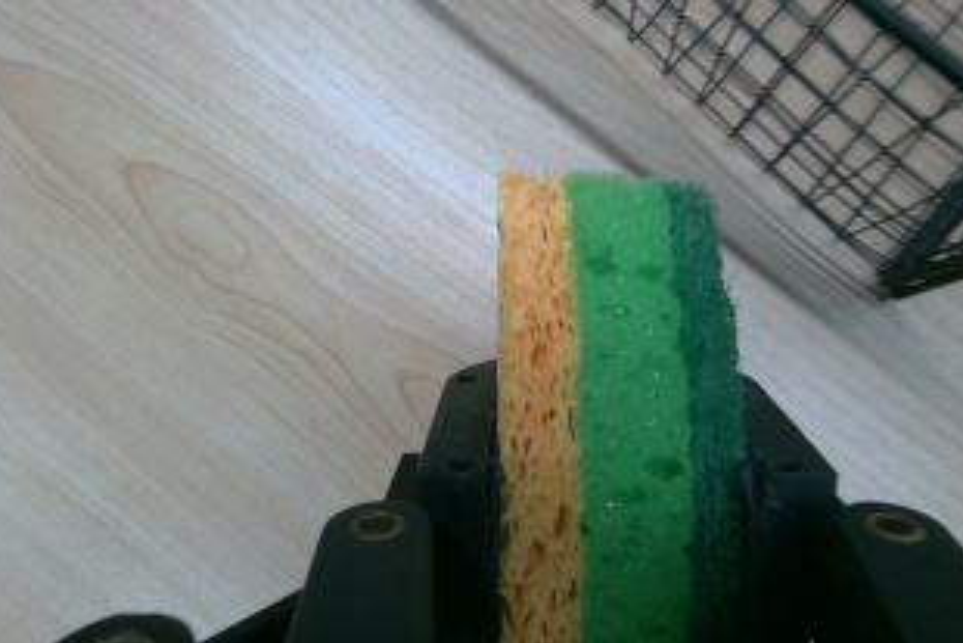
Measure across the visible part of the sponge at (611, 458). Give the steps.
Actual span ~ 2.7 cm
Edges: (501, 458), (740, 458)
Span in pixels = 740 - 501 = 239 px
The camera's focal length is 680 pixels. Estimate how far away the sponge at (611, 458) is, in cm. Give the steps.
Distance from the camera = focal length * actual span / span in pixels = 680 * 2.7 / 239 = 7.7 cm
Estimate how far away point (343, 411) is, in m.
0.183
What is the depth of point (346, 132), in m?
0.187
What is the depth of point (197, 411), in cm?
18.4
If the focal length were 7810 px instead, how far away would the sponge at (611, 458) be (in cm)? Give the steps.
Distance from the camera = focal length * actual span / span in pixels = 7810 * 2.7 / 239 = 88.2 cm
